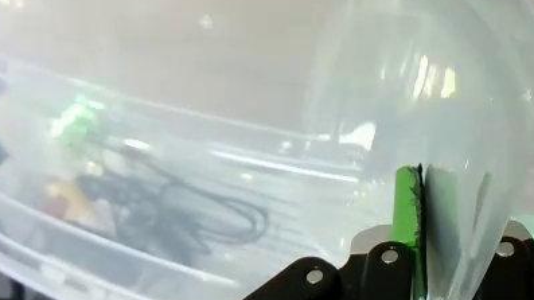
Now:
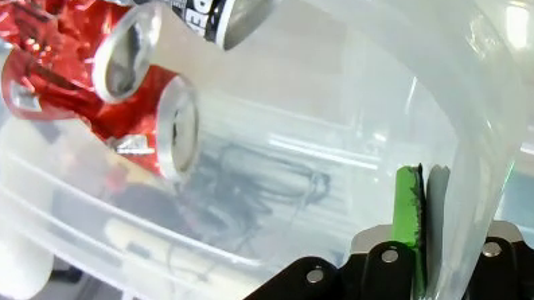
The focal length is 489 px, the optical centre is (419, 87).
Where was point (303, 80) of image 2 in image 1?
[260, 103]
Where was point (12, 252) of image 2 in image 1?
out of view
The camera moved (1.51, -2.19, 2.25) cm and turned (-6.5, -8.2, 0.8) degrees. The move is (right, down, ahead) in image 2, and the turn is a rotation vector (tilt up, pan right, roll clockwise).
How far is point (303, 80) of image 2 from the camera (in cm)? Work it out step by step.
In image 1: (260, 103)
Lens distortion: too large to triangulate
Estimated depth ≈ 34.2 cm
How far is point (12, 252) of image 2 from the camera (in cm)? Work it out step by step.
In image 1: out of view, so can't triangulate
Estimated depth ≈ 39.3 cm
